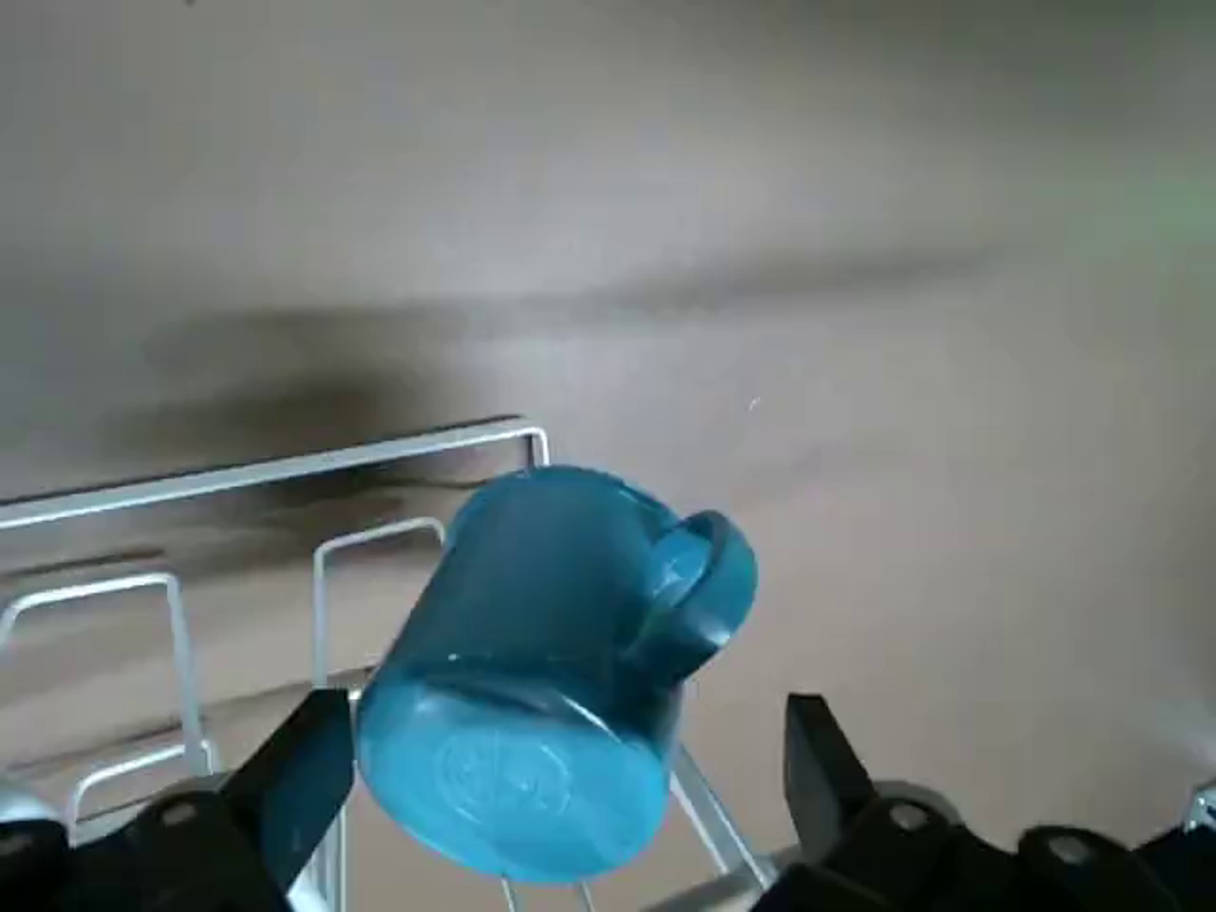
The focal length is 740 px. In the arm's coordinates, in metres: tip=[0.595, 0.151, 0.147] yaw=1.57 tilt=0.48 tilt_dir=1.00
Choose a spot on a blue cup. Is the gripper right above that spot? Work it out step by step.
Blue cup: at (521, 702)
Spot straight below the gripper: (572, 705)
Gap right in the picture ≈ -0.014 m
Gap up in the picture ≈ 0.015 m
Picture right, in the arm's axes = (cos(yaw), sin(yaw)) = (cos(1.57), sin(1.57)) = (0.001, 1.000)
Picture up, in the arm's axes = (-sin(yaw), cos(yaw)) = (-1.000, 0.001)
Move = gap right × picture right + gap up × picture up = -0.014 × (0.001, 1.000) + 0.015 × (-1.000, 0.001) = (-0.015, -0.014) m
Target = tip + move = (0.595, 0.151) + (-0.015, -0.014) = (0.580, 0.137) m
Distance to move = √((-0.015)² + (-0.014)²) = 0.021 m
Lined up (within 0.02 m)? 0.021 ≥ 0.02, so no
